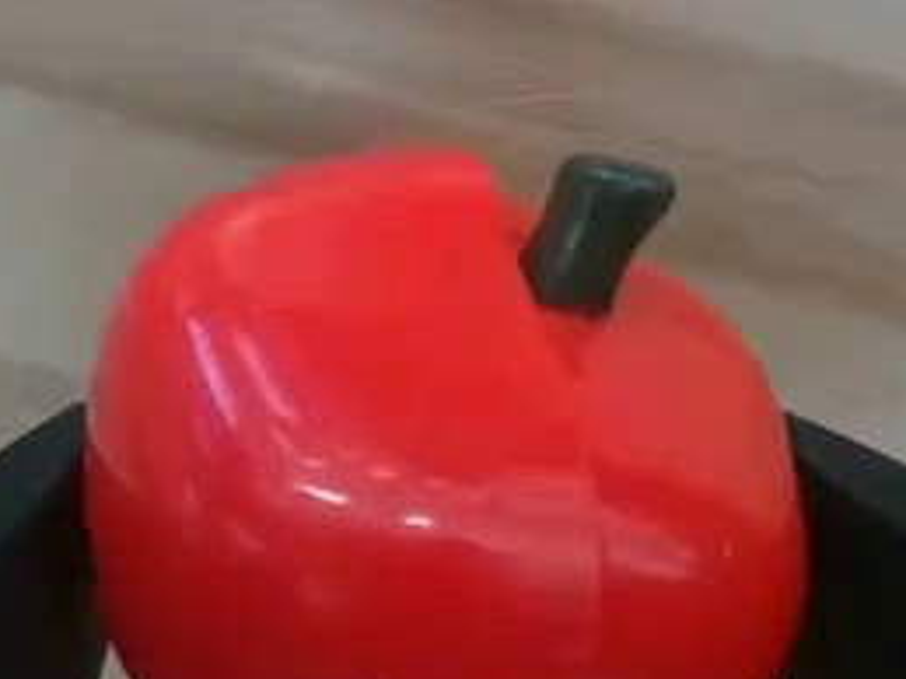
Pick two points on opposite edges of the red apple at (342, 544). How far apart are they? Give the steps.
True size ≈ 5.3 cm
Opposite edges: (120, 660), (738, 339)
Size in the image = √((738 − 120)² + (660 − 339)²) = 696 px
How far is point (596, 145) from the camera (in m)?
0.124
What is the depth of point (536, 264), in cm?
8.6
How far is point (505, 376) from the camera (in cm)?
7.9
